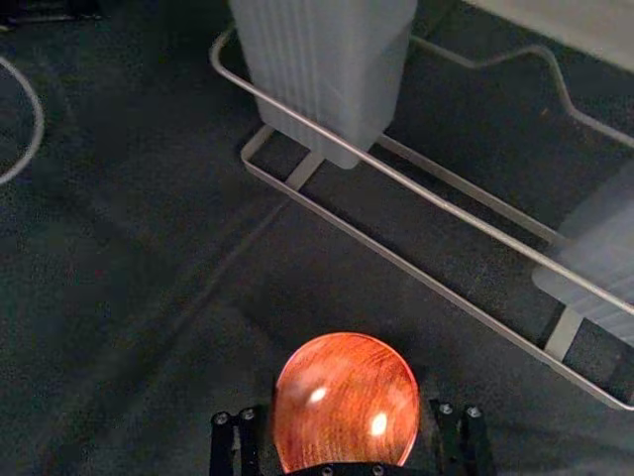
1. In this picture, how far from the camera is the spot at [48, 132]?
0.256 m
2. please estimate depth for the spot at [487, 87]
0.262 m
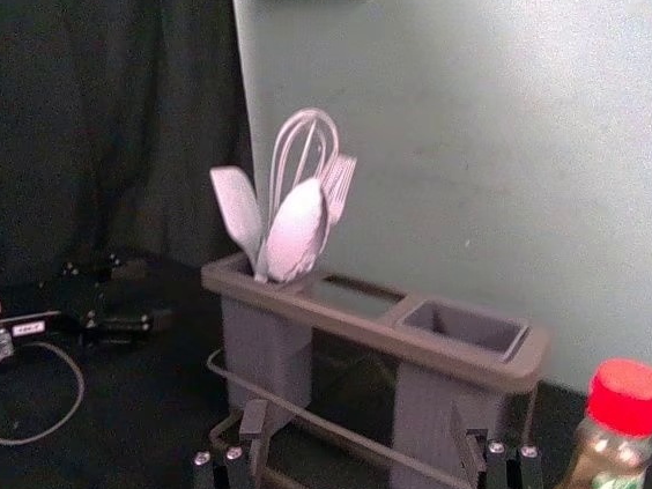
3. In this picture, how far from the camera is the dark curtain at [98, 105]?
0.800 m
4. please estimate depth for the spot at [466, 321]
0.281 m
